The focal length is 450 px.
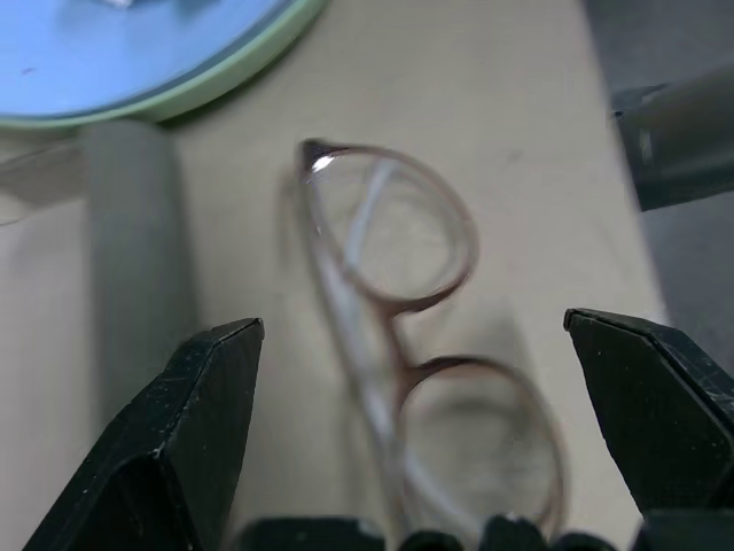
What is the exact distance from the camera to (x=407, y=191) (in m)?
0.131

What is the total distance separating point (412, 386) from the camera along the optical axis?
4.65 inches

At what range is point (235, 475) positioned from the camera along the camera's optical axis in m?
0.081

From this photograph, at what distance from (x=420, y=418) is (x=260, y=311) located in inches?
2.07

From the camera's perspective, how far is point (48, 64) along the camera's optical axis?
6.21 inches

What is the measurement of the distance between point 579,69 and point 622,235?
2.10 inches

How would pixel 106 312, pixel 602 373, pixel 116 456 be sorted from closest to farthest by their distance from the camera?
pixel 116 456, pixel 602 373, pixel 106 312

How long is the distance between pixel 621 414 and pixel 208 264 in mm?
110

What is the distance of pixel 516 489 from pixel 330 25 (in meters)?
0.147

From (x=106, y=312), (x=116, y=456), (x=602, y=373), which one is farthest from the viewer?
(x=106, y=312)

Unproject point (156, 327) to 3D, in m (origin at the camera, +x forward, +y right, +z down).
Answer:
(0.116, -0.054, 0.013)

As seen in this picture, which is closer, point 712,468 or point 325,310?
point 712,468

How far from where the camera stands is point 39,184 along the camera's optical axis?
0.144m

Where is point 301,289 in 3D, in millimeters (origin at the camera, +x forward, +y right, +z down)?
(128, -18, 4)

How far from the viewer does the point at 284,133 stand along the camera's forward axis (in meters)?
0.140

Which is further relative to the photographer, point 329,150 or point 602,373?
point 329,150

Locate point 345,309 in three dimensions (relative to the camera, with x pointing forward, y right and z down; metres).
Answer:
(0.125, -0.006, 0.009)

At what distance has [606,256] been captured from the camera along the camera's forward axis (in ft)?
0.397

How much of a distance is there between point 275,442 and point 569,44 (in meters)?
0.145

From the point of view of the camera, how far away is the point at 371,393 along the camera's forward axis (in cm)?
11.9

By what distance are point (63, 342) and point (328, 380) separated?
7.8 cm

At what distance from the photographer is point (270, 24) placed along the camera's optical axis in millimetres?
142

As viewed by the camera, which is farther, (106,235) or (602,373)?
(106,235)
